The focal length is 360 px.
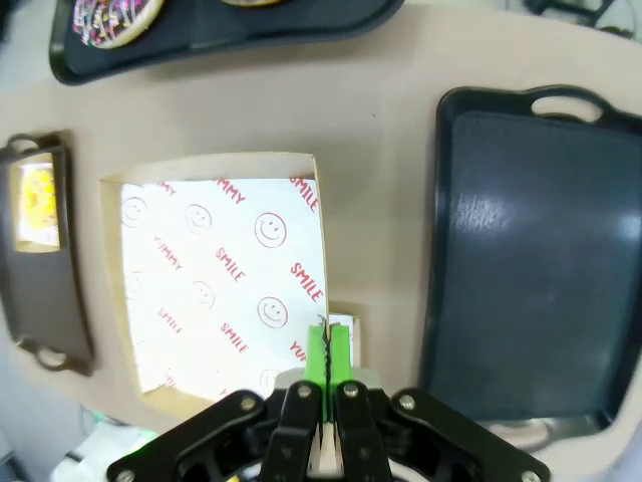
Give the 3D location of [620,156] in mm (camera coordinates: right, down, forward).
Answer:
(327, -104, 293)

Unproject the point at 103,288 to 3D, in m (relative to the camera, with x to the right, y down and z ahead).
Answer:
(-0.321, 0.056, 0.465)

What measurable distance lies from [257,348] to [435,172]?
245mm

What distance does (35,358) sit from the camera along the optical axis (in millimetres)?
556

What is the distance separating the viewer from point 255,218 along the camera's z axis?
0.576 ft

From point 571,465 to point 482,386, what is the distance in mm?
245

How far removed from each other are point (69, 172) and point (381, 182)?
1.451ft

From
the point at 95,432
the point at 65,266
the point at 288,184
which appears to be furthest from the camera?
the point at 95,432

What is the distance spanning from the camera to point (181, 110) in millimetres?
386

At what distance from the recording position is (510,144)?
0.320 m

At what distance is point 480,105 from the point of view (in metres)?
0.312

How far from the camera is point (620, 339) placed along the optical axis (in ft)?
1.082

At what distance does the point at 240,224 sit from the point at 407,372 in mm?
301

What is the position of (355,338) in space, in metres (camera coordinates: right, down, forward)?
(0.037, 0.099, 0.396)

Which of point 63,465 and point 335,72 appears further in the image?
point 63,465

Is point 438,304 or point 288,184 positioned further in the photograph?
point 438,304

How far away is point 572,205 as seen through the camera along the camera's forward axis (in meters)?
0.317

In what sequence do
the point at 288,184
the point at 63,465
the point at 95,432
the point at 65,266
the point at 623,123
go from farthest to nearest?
the point at 95,432 → the point at 63,465 → the point at 65,266 → the point at 623,123 → the point at 288,184

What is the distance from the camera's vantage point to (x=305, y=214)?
167mm

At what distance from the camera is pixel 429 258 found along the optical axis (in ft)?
1.196

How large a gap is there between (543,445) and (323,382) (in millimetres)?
433

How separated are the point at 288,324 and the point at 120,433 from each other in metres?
0.766

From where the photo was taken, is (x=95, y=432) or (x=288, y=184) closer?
(x=288, y=184)
